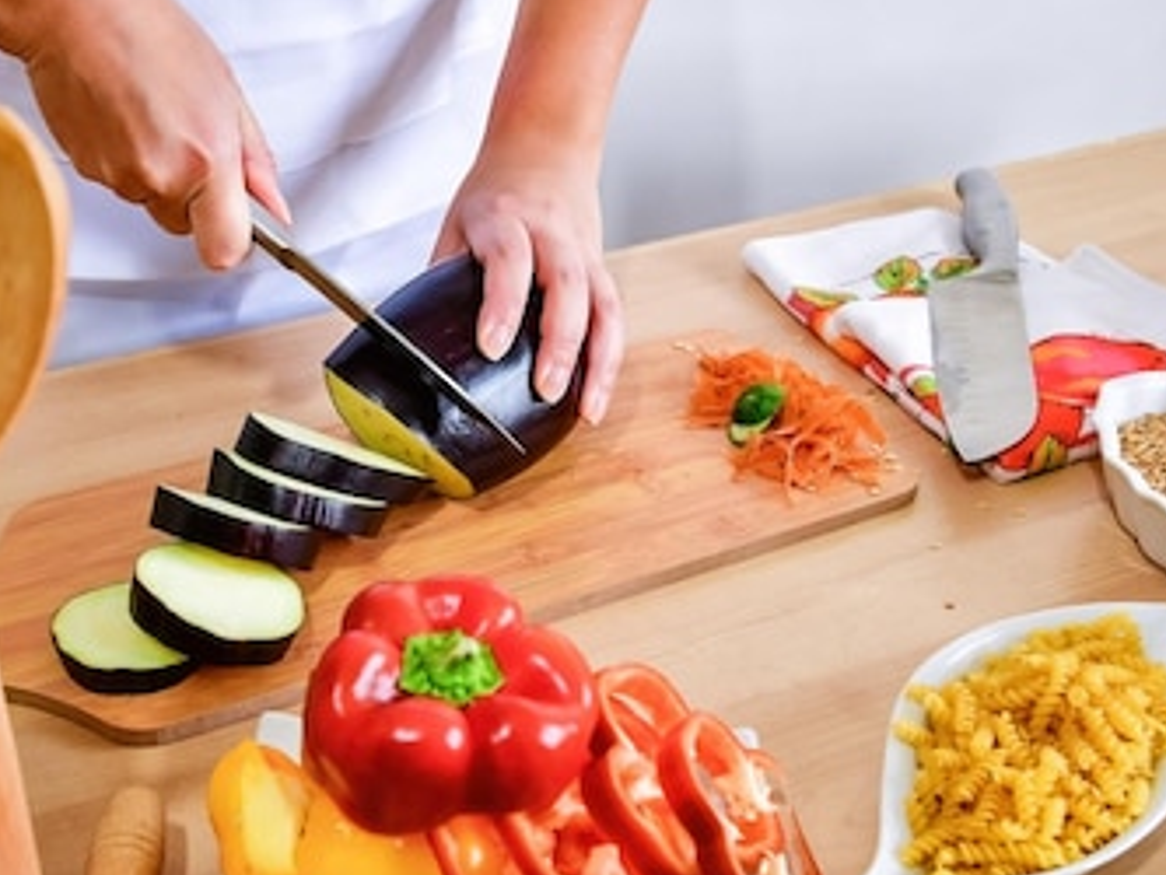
So how far away from us is the bowl of pasta at (x=1031, y=757) in this picture? 937 millimeters
will need to grip the red bell pepper at (x=446, y=705), how wide is it 93 millimeters
how far between the red bell pepper at (x=446, y=705) and the bowl of pasta at (x=1031, y=757) 211 millimeters
